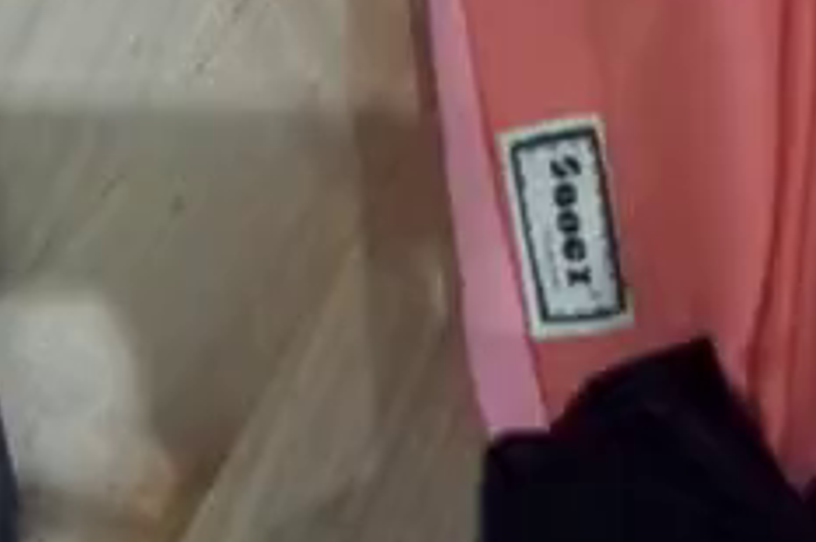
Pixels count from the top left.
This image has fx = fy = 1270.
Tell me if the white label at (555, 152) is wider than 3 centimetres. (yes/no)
No.
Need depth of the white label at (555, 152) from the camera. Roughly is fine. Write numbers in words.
Twenty centimetres.
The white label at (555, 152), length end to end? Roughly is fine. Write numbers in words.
Three centimetres.
